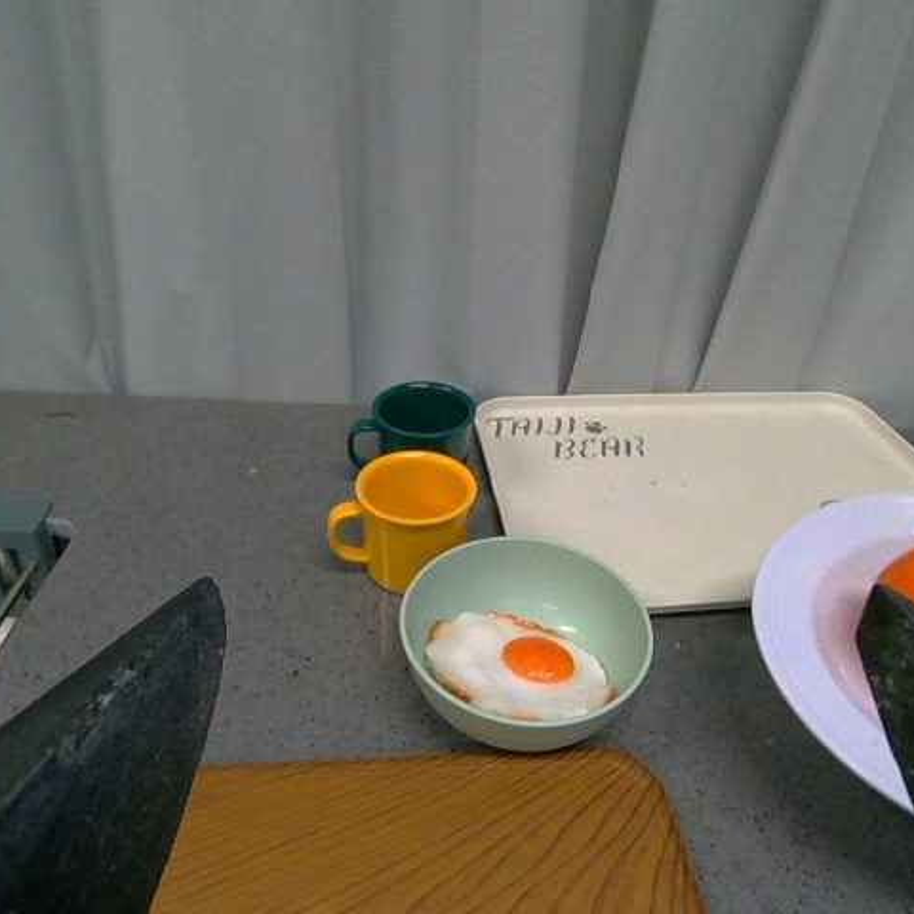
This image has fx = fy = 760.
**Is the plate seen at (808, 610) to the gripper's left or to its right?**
Right

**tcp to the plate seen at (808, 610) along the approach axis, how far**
Roughly 0.213 m

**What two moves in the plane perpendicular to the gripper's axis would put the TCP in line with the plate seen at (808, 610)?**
0.162 m to the right / 0.184 m down

